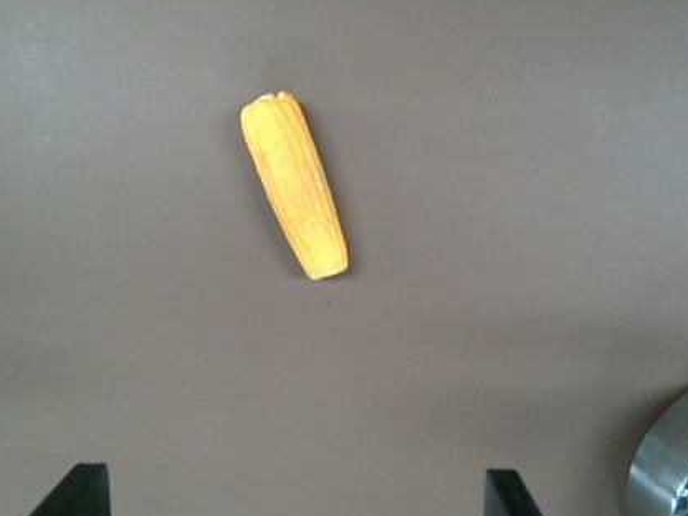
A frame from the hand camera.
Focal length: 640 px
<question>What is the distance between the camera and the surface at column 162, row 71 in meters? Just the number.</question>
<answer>0.537</answer>
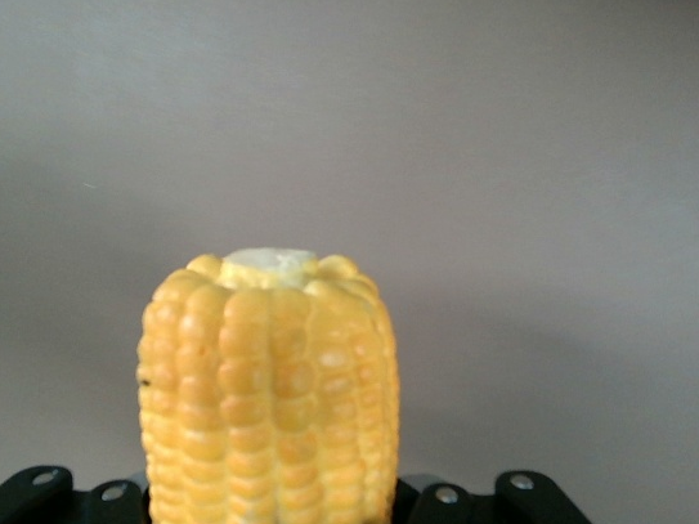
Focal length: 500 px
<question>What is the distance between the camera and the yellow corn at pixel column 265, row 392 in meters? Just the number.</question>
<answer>0.097</answer>
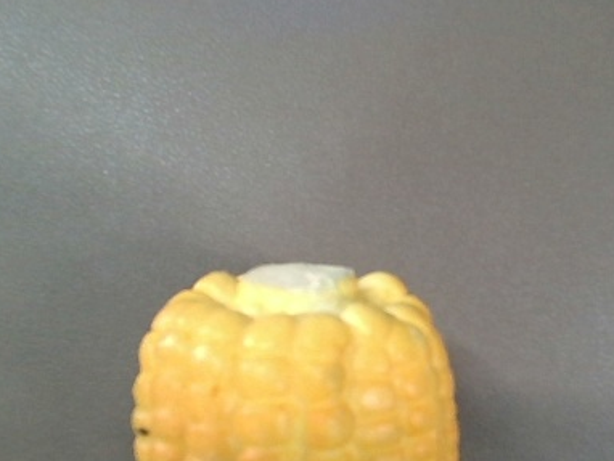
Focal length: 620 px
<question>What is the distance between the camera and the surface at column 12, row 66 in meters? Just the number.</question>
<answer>0.155</answer>
